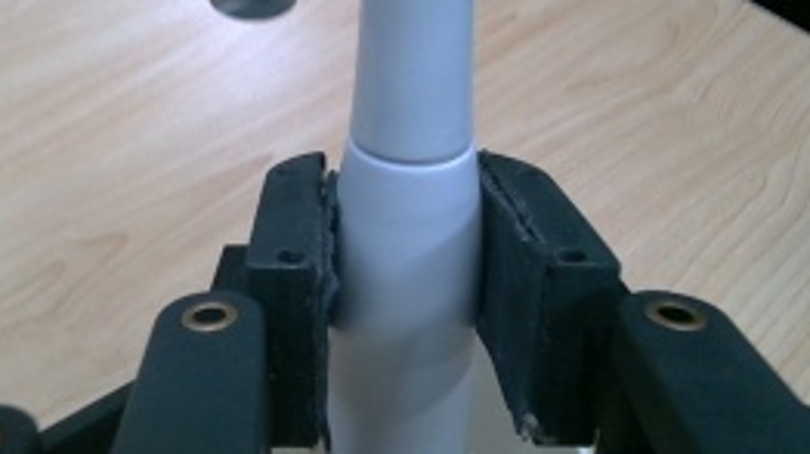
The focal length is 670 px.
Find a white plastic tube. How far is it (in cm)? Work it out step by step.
Location: (409, 186)
Edges: (340, 169), (476, 176)
Apparent span = sqrt((476 - 340)^2 + (176 - 169)^2) = 136 px
Actual span ≈ 1.9 cm
Depth = focal length * actual span / apparent span = 670 * 1.9 / 136 = 9.4 cm
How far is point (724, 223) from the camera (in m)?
0.295
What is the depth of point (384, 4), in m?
0.085
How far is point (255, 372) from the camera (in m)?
0.063
